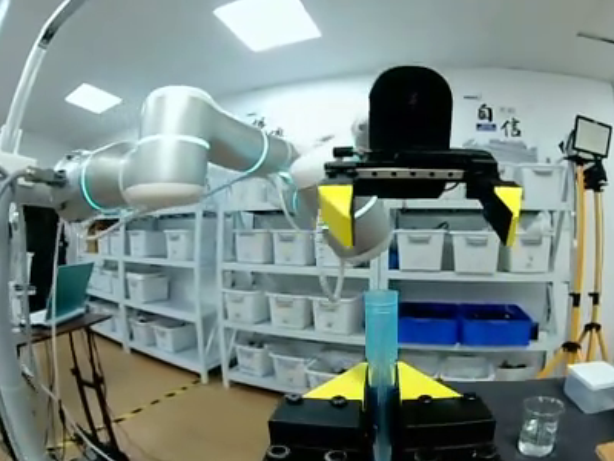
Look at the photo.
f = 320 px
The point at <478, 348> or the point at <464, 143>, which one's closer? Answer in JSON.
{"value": "point at <478, 348>"}
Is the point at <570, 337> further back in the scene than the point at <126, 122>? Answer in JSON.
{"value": false}
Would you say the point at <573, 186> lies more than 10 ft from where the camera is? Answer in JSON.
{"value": false}
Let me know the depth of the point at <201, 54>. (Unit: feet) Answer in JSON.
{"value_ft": 7.9}
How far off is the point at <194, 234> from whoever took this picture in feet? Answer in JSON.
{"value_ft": 8.4}
